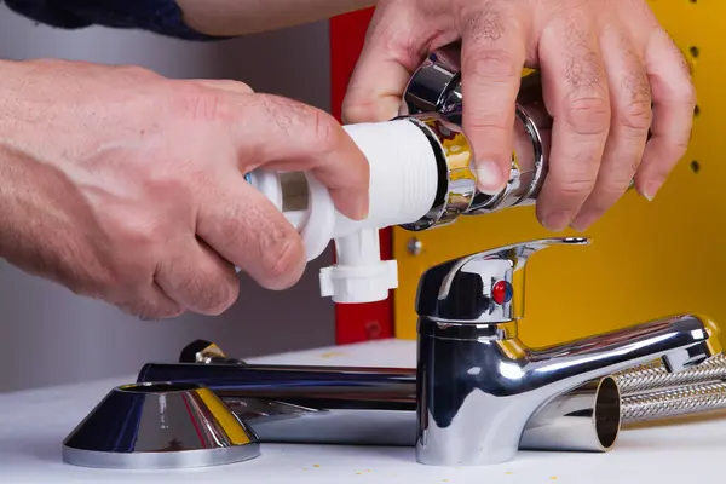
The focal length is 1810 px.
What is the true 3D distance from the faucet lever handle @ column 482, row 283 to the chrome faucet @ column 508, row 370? 4.4 centimetres
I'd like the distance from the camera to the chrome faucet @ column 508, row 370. 87.3 centimetres
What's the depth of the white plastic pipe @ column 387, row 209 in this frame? 86.1 centimetres
